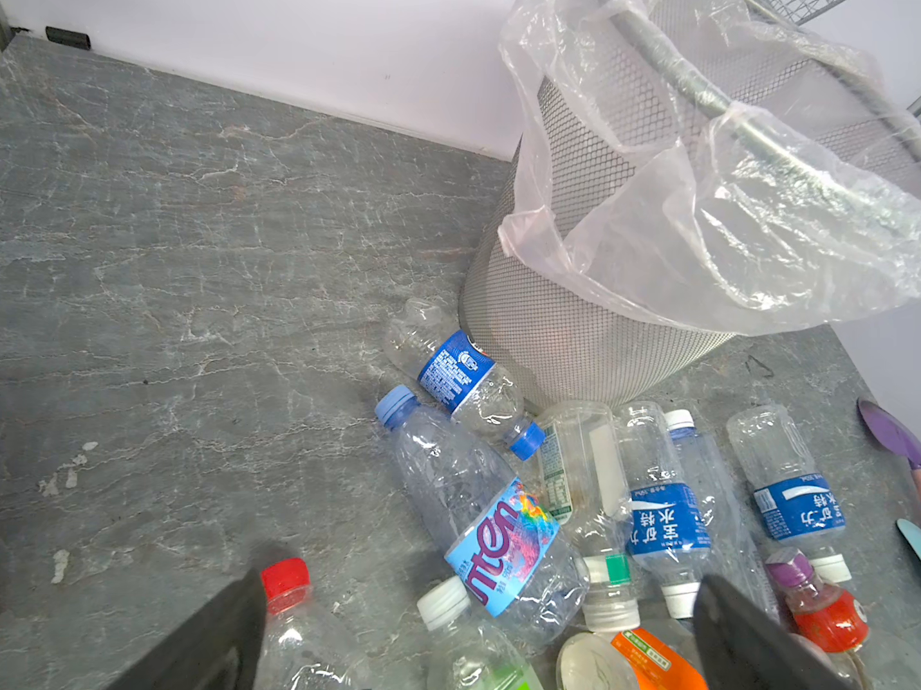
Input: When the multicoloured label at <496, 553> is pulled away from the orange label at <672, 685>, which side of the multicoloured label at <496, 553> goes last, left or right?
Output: Right
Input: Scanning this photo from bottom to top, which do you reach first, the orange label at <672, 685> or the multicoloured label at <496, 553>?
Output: The orange label
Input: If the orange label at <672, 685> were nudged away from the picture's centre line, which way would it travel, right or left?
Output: Right
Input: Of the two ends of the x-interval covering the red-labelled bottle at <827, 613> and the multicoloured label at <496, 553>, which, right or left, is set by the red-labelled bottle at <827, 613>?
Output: Right
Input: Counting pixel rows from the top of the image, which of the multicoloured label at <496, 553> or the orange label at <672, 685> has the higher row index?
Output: The orange label
